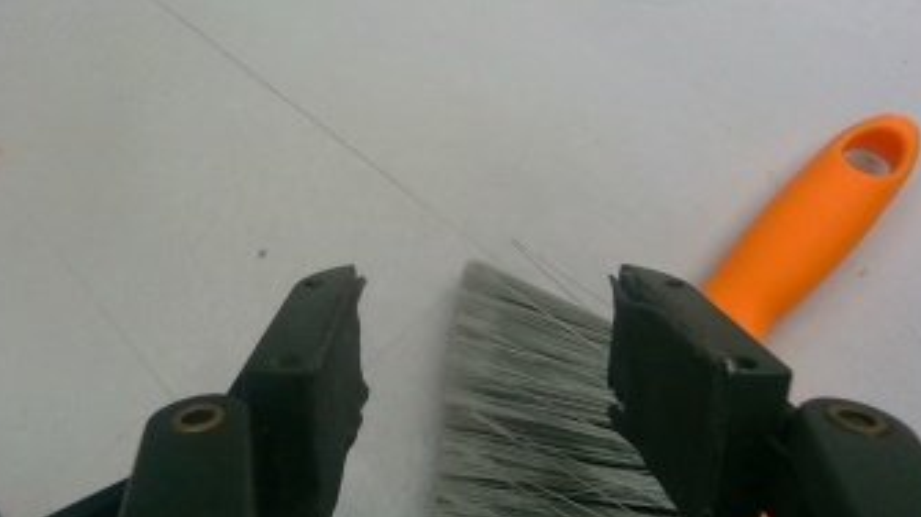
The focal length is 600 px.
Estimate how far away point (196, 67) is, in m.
0.230
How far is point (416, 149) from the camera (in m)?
0.204
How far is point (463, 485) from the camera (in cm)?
14.5
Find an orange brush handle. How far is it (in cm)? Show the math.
Location: (817, 218)
Edges: (786, 186), (849, 248)
Size in the image = sqrt((849 - 786)**2 + (248 - 186)**2) = 88 px
True size ~ 2.5 cm
Depth = focal length * true size / size in the image = 600 * 2.5 / 88 = 17.0 cm
